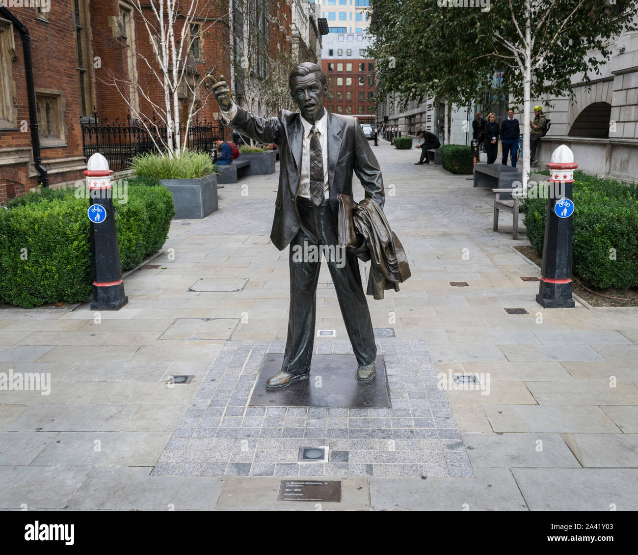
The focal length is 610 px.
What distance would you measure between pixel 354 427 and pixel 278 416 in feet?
1.87

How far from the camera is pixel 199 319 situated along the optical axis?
670 centimetres

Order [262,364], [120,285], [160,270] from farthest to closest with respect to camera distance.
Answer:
[160,270] → [120,285] → [262,364]

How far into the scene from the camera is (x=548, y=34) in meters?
12.9

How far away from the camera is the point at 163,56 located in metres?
14.3

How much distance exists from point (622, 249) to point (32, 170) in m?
11.0

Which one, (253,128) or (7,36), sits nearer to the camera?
(253,128)

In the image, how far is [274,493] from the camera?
3463 mm

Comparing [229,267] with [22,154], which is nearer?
[229,267]

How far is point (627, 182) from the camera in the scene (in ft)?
48.5

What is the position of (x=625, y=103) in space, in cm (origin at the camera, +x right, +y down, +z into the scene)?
(817, -463, 1623)

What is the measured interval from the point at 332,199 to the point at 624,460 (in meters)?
2.56

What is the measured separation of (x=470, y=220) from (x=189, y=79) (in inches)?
789

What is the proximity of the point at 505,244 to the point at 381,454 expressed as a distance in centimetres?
726

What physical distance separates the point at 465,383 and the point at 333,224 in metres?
1.69

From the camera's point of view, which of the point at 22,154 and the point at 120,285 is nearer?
the point at 120,285

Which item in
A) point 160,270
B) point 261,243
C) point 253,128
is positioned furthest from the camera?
point 261,243

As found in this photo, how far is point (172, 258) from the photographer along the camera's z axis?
31.8 feet

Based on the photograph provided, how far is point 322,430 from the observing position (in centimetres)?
418

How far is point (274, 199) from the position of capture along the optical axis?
54.2 ft

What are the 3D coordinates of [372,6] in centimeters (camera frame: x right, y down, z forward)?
(273, -1372, 3092)

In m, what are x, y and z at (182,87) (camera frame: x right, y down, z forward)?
(-6.25, -8.69, 27.88)

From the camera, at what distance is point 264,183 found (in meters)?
20.8
